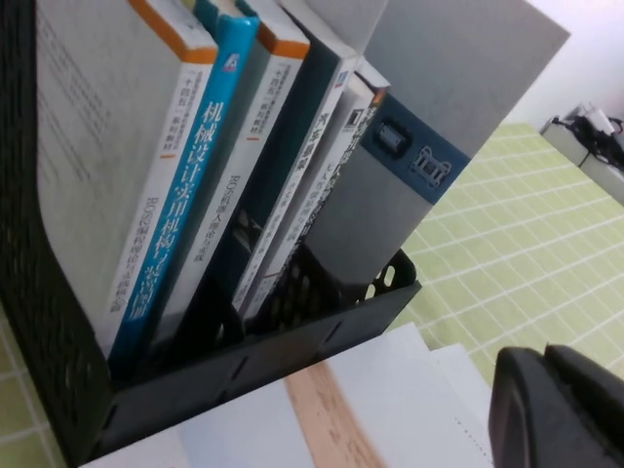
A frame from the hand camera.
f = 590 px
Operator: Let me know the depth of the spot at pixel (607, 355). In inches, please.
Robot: 27.2 in
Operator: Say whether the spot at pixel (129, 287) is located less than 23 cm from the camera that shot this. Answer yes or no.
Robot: no
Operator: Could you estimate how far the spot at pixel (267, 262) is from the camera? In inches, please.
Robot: 14.1 in
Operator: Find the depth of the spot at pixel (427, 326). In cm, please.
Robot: 60.0 cm
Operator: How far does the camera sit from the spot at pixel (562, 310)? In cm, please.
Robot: 72.0 cm
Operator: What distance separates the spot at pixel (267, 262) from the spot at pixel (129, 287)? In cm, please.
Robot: 8.7 cm
